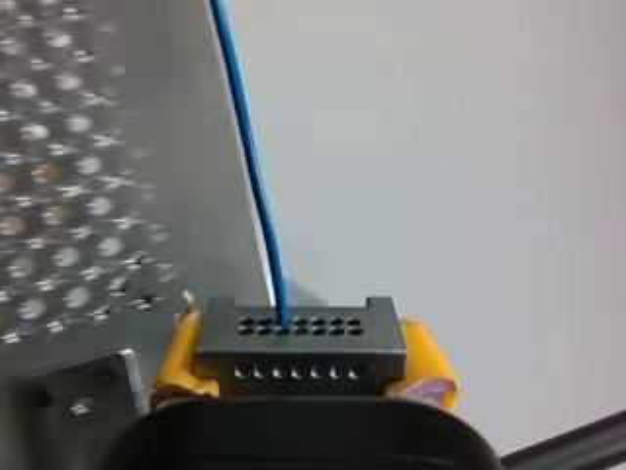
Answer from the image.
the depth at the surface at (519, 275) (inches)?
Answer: 14.4 inches
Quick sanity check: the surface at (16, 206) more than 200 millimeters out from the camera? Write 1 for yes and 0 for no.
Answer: 1
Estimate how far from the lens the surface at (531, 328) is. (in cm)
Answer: 37.0 centimeters
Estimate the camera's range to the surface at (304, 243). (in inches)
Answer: 13.0 inches
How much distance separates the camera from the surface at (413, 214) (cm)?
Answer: 34.5 centimeters
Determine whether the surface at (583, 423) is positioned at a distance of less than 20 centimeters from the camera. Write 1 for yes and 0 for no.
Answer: 0
